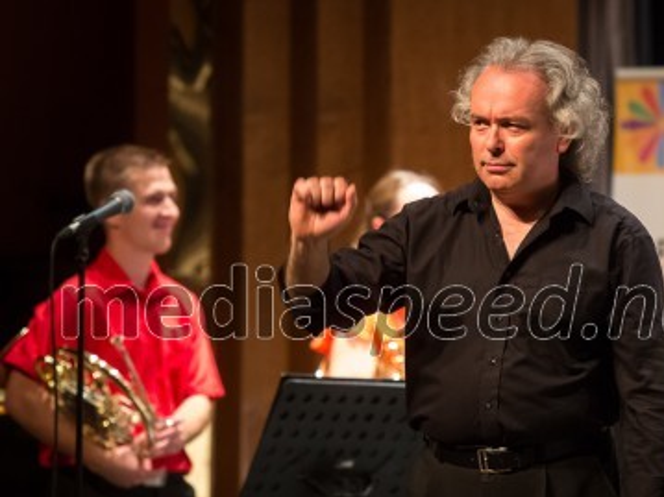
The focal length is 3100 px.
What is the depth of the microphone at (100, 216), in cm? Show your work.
Edges: (57, 234), (134, 197)
Actual size across the view ≈ 22.3 cm
Size in pixels = √((134 − 57)² + (234 − 197)²) = 85 px
Distance from the camera = focal length × actual size / size in pixels = 3100 × 22.3 / 85 = 813.3 cm
